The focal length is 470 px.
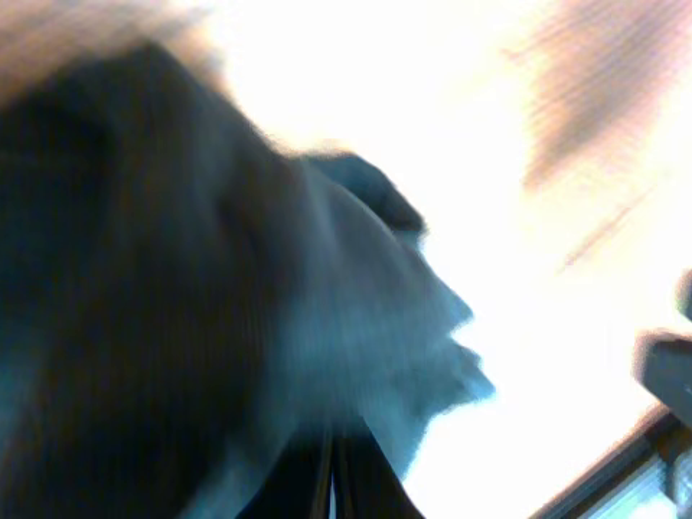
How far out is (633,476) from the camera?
301 millimetres

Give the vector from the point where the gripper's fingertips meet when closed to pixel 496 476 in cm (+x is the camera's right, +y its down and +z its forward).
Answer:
(8.6, 8.6, 16.3)

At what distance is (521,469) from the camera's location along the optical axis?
266 millimetres

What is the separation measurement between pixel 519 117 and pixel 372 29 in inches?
2.33

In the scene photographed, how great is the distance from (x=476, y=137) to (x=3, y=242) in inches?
4.97

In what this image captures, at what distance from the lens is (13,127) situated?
0.092 m

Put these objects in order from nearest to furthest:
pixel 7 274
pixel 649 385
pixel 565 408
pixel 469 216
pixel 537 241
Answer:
pixel 7 274 < pixel 649 385 < pixel 469 216 < pixel 537 241 < pixel 565 408

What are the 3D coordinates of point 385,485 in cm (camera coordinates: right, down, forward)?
(0.5, 3.0, 6.2)

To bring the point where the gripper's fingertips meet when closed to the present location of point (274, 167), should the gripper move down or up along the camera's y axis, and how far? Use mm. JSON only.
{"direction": "up", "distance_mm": 56}

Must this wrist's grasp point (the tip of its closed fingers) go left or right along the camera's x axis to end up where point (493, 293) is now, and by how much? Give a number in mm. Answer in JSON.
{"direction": "right", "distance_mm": 60}

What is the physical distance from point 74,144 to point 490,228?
0.128m

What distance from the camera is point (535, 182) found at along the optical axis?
164mm

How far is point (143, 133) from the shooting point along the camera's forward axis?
99mm

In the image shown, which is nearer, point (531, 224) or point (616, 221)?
point (531, 224)

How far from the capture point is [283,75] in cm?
11.1

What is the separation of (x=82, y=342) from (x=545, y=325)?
0.181 metres

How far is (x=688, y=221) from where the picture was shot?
21.9 cm

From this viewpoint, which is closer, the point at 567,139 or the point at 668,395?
the point at 668,395

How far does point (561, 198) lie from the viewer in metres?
0.173

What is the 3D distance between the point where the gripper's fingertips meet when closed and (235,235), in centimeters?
4.6

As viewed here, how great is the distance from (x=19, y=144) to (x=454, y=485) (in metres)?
0.238

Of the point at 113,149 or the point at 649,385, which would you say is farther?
the point at 649,385

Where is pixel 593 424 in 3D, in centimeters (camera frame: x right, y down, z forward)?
(14.8, 9.9, 28.1)

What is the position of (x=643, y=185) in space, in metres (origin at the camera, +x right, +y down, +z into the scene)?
(0.121, -0.030, 0.191)

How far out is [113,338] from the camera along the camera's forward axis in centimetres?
10.2

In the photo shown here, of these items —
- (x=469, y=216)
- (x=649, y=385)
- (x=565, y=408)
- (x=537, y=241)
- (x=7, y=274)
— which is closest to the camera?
(x=7, y=274)
